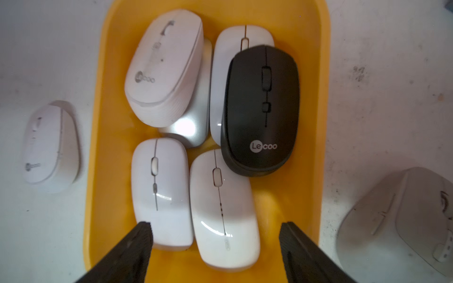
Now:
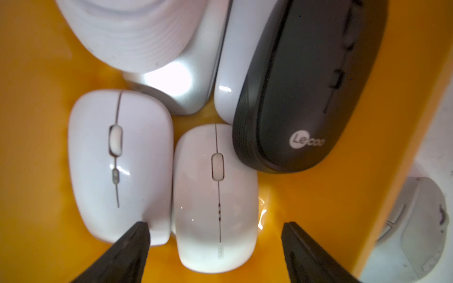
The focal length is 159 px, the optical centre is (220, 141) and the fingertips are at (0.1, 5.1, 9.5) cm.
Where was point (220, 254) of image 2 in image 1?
[227, 245]
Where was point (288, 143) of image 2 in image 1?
[250, 149]
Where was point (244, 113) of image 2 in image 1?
[222, 137]
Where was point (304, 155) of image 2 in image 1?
[265, 156]
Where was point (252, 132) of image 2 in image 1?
[226, 146]
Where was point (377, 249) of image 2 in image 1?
[377, 241]
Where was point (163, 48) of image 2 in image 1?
[174, 112]
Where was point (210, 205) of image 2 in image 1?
[214, 205]
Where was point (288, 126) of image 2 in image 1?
[246, 139]
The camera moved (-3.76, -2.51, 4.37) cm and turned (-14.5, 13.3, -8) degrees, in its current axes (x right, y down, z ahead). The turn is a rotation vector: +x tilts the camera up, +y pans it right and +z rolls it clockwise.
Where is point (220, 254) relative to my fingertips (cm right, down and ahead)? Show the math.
Match in image 1: (227, 245)
Lens distortion: small
Corrected for the turn = (227, 245) rotated by (14.5, -13.3, 8) degrees = (180, 194)
Disparity in y = 194 - 254 = -60 px
Pixels from centre = 194 - 141 = 53 px
Depth = (focal length * move down - pixels from centre * move ahead) / disparity = (159 * (-2.51) - 53 * 4.37) / (-60) = (-399.09 - 231.61) / (-60) = -630.7 / (-60) = 10.5 cm
Right of the camera ≈ 0.0 cm
Down from the camera ≈ 7.0 cm
From the fingertips = (right, down, depth) - fingertips = (0.0, 7.0, 10.5) - (0.1, 5.1, 9.5) = (-0.1, 1.9, 1.0) cm
Between the fingers? no
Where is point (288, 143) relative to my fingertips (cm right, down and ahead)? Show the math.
Match in image 1: (250, 149)
Lens distortion: small
Corrected for the turn = (250, 149) rotated by (14.5, -13.3, 8) degrees = (214, 110)
Disparity in x = 214 - 288 = -74 px
Pixels from centre = 214 - 220 = -6 px
Depth = (focal length * move right - pixels from centre * move ahead) / disparity = (159 * (-3.76) - (-6) * 4.37) / (-74) = (-597.84 - (-26.22)) / (-74) = -571.62 / (-74) = 7.7 cm
Right of the camera = (x - centre x) * depth / focal length = (288 - 220) * 7.7 / 159 = 3.3 cm
Down from the camera = (y - centre y) * depth / focal length = (143 - 141) * 7.7 / 159 = 0.1 cm
From the fingertips = (right, down, depth) - fingertips = (3.3, 0.1, 7.7) - (0.1, 5.1, 9.5) = (3.2, -5.0, -1.8) cm
Between the fingers? no
